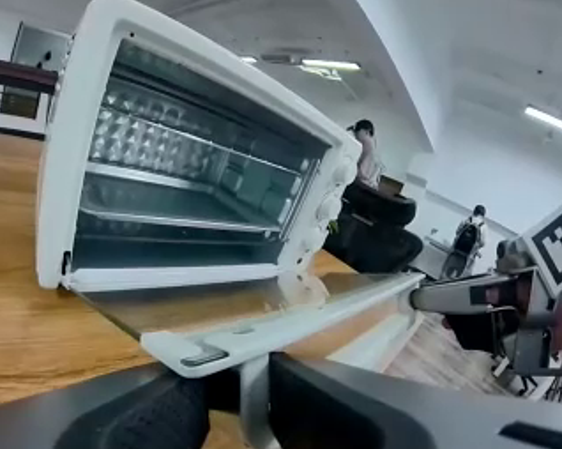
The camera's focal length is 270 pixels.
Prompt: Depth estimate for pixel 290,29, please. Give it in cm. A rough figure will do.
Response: 421 cm

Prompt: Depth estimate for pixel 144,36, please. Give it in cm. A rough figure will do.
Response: 16 cm

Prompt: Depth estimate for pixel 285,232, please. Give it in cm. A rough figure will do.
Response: 45 cm

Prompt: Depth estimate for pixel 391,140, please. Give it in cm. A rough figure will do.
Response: 496 cm

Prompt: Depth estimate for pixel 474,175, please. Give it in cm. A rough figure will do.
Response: 416 cm

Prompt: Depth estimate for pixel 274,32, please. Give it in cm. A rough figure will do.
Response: 448 cm

